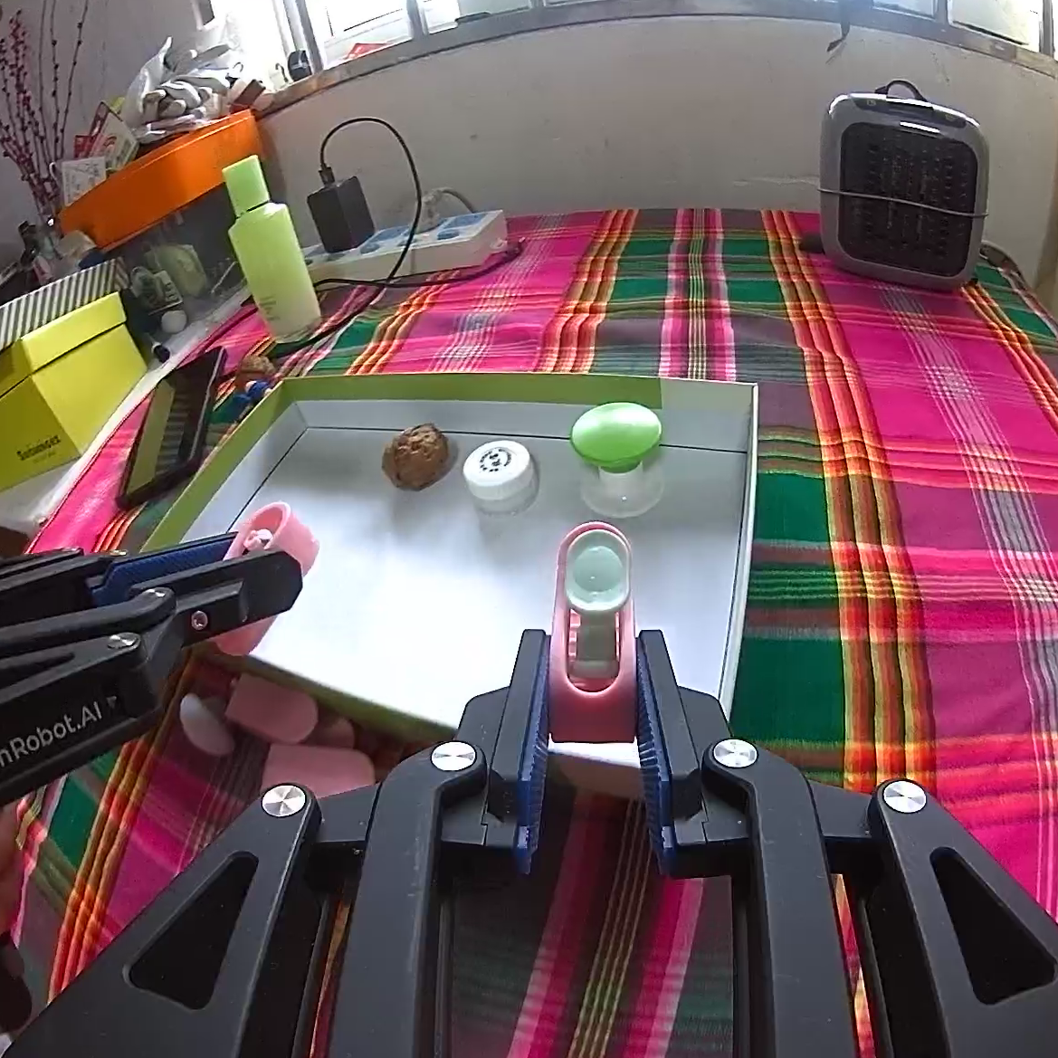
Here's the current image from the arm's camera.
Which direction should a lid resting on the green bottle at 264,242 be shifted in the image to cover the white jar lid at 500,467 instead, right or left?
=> Right.
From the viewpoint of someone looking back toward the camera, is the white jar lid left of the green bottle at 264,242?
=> Yes.
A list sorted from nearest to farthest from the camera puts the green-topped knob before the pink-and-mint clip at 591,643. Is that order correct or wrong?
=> Wrong.
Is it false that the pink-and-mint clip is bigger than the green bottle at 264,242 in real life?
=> Yes.
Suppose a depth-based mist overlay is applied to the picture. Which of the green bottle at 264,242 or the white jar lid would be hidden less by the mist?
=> The white jar lid.
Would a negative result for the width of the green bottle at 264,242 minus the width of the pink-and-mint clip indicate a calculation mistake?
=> Yes.
